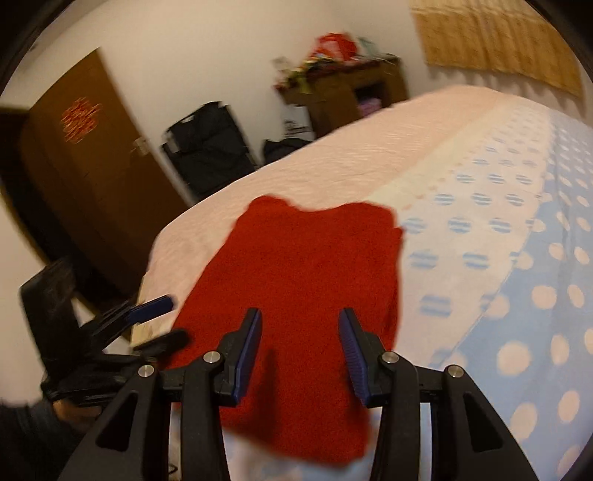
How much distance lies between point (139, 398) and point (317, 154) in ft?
1.70

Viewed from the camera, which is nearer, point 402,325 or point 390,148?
point 402,325

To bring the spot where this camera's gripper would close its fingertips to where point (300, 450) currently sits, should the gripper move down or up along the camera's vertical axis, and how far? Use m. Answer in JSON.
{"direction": "down", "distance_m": 0.081}

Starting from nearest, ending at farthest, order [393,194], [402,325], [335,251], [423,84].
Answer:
1. [402,325]
2. [335,251]
3. [393,194]
4. [423,84]

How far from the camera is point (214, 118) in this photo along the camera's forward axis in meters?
1.41

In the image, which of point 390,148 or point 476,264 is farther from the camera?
point 390,148

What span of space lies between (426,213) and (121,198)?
1.72 meters

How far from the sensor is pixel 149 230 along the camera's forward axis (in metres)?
1.45

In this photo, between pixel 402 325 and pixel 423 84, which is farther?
pixel 423 84

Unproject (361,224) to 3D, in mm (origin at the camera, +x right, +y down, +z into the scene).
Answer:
(66, -33, 232)

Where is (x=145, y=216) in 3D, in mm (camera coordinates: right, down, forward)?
(-1127, -288, 1390)

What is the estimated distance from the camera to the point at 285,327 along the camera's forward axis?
0.16m

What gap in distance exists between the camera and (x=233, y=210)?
16.18 inches

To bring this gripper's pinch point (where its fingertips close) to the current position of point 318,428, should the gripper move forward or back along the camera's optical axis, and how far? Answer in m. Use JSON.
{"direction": "back", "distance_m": 0.022}

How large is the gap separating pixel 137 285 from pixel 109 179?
0.85 metres

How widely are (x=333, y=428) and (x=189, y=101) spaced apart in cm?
197.2

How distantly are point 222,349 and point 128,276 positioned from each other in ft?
6.10

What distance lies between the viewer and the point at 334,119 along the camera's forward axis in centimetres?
144.1

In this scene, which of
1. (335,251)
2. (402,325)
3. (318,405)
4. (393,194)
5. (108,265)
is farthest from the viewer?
(108,265)

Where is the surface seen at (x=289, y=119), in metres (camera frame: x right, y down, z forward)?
(-0.080, -1.193, 1.754)

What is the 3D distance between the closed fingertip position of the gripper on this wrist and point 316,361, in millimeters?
36

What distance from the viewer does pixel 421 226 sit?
236 mm

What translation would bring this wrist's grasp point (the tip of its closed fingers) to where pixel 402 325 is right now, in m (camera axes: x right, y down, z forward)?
(0.084, 0.021, 0.038)

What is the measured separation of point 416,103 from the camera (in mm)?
593

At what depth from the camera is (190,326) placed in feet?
0.59

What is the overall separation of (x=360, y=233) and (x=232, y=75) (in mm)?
1930

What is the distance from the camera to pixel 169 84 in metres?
1.16
